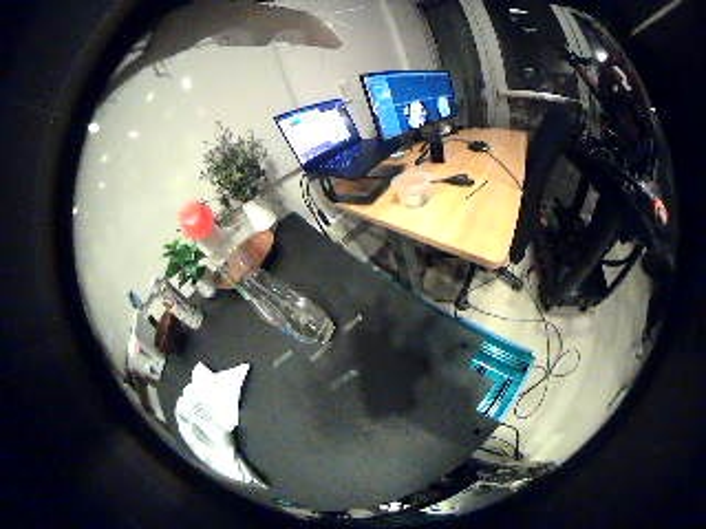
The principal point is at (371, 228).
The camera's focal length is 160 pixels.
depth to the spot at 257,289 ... 15.6 cm
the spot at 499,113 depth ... 104.3 cm
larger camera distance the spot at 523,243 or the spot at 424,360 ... the spot at 523,243
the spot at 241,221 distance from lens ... 60.6 cm
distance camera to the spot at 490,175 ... 51.9 cm
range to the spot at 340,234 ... 99.7 cm
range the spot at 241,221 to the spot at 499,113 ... 198.8 cm
